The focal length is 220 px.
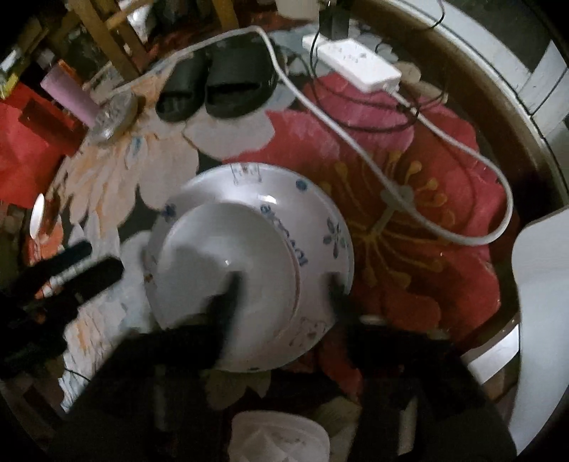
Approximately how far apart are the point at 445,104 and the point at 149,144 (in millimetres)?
519

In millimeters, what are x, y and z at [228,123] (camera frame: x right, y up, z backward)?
(-77, 151, -288)

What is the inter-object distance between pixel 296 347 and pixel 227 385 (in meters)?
0.118

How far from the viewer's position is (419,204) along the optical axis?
22.6 centimetres

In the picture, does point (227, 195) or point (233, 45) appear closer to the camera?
point (227, 195)

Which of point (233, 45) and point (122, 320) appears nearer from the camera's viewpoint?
point (122, 320)

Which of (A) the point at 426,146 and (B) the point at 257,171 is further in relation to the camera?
(A) the point at 426,146

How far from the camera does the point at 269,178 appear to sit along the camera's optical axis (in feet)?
0.675

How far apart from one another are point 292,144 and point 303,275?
0.537ft

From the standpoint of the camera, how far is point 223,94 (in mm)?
280

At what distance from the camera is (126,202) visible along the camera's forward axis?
0.919 ft

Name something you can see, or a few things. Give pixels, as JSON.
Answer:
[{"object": "smaller plain bowl", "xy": [221, 242]}, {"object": "white container", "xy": [277, 437]}]

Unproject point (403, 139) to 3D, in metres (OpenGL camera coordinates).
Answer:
(0.168, 0.120, -0.249)

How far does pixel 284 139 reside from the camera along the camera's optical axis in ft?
0.882

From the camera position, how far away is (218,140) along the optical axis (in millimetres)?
282

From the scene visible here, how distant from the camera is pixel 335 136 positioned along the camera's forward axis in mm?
261

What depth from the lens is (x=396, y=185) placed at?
0.236 m

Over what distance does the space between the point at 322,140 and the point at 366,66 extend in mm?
167
